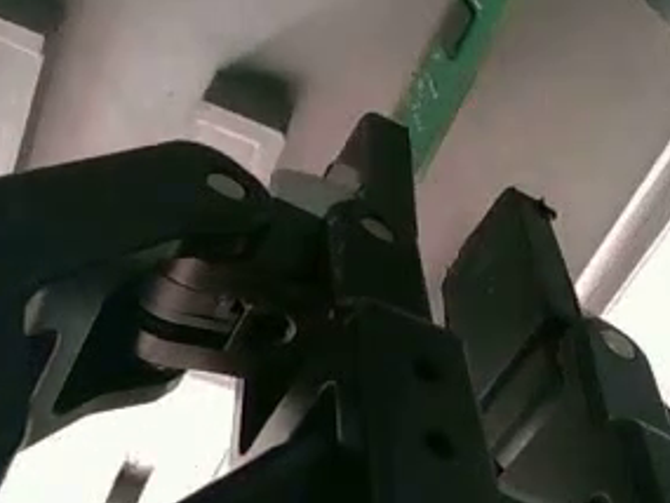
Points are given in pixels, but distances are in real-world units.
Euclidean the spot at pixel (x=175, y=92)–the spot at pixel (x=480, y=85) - 6.1 cm.
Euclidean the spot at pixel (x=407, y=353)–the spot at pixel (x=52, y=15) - 11.9 cm.
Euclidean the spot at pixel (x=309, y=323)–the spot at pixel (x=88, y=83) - 9.5 cm.
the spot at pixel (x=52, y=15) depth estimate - 18.0 cm.
